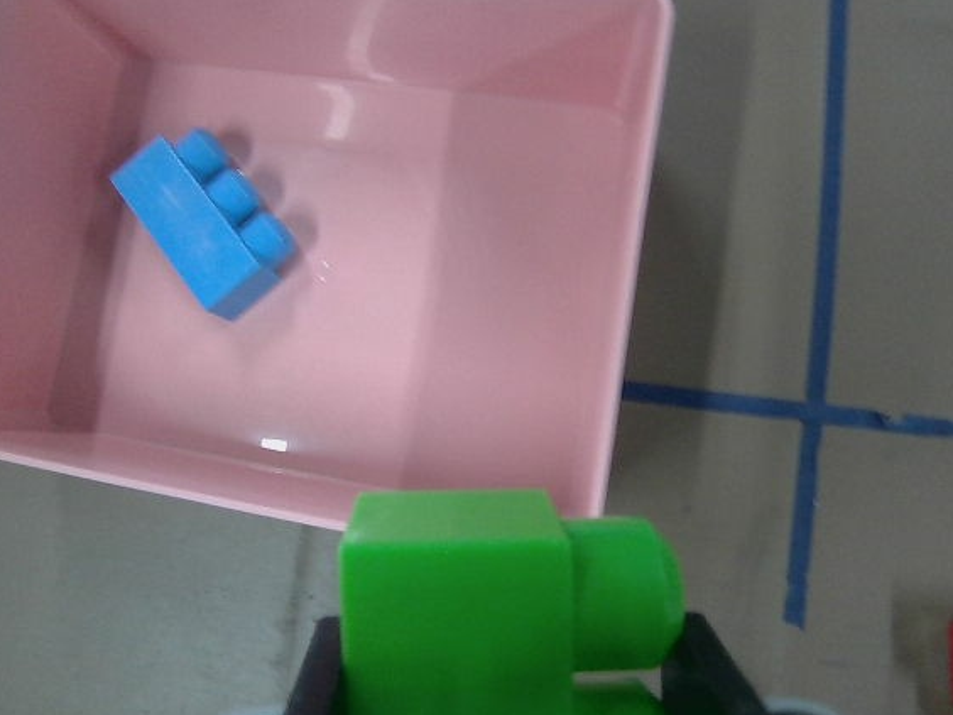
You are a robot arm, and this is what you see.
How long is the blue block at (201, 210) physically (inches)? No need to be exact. roughly 4in
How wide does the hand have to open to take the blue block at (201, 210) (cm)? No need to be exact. roughly 6cm
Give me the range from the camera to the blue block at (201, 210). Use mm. roughly 413mm
